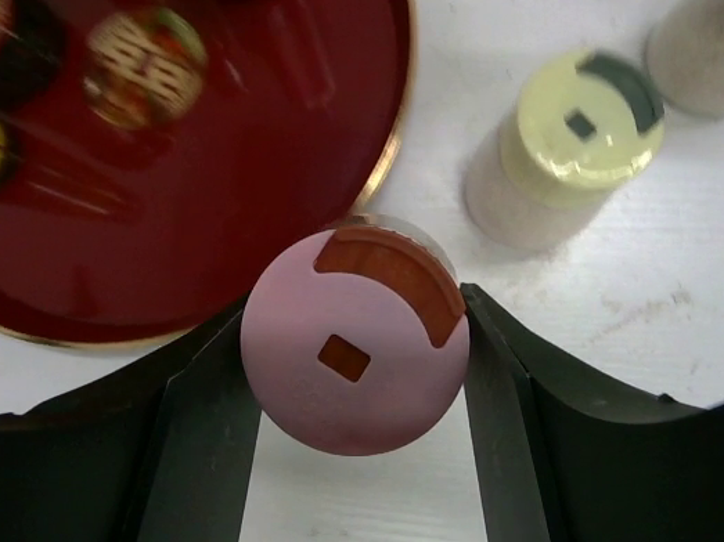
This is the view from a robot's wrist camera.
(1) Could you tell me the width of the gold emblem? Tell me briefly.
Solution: 6.7 cm wide.
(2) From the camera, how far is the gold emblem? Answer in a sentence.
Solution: It's about 29.7 cm away.
